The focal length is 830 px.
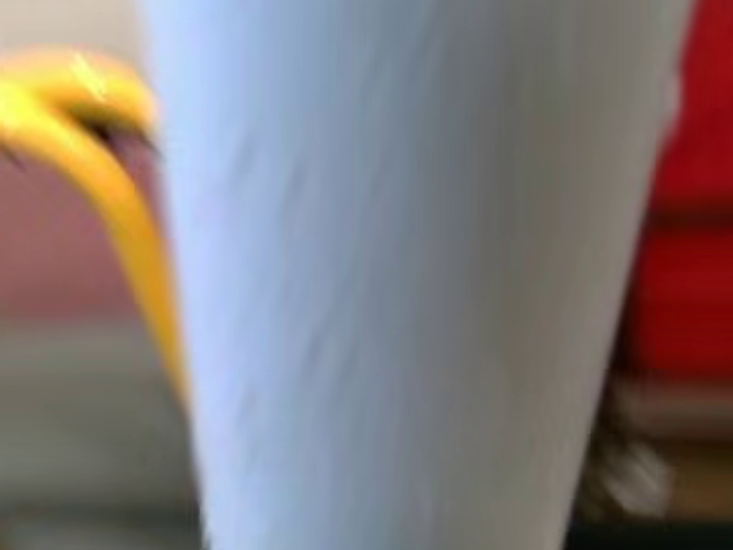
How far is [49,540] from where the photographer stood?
32.78 inches

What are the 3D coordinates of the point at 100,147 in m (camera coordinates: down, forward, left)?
(-0.090, 0.570, 0.188)

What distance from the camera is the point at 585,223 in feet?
0.159

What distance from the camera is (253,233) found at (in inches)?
1.84

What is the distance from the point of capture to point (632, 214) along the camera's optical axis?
5.2 centimetres

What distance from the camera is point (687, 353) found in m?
0.866

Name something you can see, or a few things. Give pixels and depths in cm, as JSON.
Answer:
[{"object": "smooth pale cylinder", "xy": [396, 296], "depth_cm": 4.7}]

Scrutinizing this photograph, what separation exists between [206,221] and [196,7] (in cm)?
1.2

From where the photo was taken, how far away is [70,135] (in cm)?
55.6

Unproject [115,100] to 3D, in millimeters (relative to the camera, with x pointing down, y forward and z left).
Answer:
(-122, 569, 176)

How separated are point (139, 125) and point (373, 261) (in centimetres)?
56.7

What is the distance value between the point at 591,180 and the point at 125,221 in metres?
0.566

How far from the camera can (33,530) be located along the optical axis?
2.737 ft

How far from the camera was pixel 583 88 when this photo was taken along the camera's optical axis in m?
0.045
